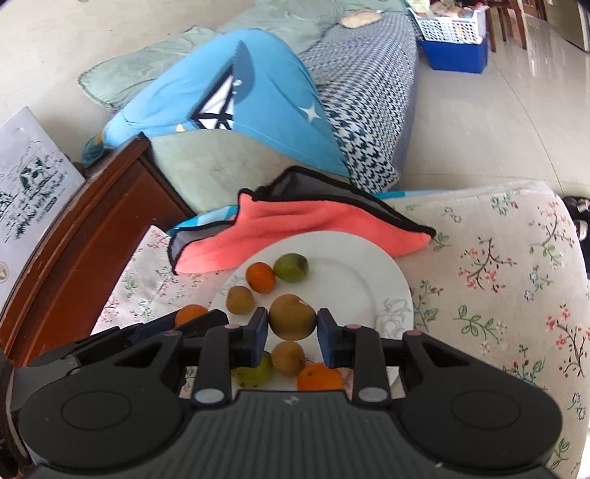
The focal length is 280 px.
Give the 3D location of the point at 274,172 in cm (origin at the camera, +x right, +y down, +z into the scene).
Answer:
(-2.7, -9.0, 36.7)

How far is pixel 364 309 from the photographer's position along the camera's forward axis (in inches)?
8.73

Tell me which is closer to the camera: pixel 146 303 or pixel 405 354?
pixel 405 354

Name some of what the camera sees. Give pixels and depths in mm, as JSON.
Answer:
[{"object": "green pear-like fruit", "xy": [292, 267], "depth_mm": 260}, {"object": "floral-print cloth", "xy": [500, 278], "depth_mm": 187}, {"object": "white round ceramic plate", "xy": [369, 271], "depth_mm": 239}, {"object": "brown fuzzy kiwi", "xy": [293, 317], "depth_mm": 130}, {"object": "smaller orange mandarin", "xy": [260, 277], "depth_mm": 267}, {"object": "small brown kiwi", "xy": [240, 300], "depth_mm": 263}]

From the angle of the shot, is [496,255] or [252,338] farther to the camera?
[496,255]

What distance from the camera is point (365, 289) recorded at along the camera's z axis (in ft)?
0.765

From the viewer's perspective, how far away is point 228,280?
0.304 meters

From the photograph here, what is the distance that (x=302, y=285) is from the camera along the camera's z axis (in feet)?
0.878

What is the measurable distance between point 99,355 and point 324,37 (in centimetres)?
139.6

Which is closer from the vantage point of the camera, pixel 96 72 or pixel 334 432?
pixel 334 432

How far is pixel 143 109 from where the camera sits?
1.146 ft

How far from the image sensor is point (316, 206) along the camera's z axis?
29.8cm

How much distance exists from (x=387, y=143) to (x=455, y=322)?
0.386 metres

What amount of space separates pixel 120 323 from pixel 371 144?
47.1 centimetres

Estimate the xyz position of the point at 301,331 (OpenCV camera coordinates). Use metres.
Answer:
(0.003, 0.045, 0.130)

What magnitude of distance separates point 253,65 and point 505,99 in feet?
4.080

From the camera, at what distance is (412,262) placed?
0.238 metres

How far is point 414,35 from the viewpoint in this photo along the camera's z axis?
1.087 meters
